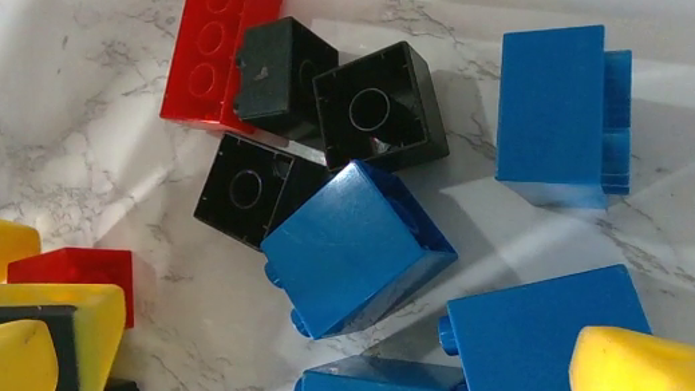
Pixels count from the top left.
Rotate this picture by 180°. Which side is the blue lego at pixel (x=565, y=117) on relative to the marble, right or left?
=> left
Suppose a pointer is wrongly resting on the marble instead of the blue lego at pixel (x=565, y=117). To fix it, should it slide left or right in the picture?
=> right
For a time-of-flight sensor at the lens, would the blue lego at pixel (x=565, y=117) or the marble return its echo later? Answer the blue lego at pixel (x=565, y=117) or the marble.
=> the marble
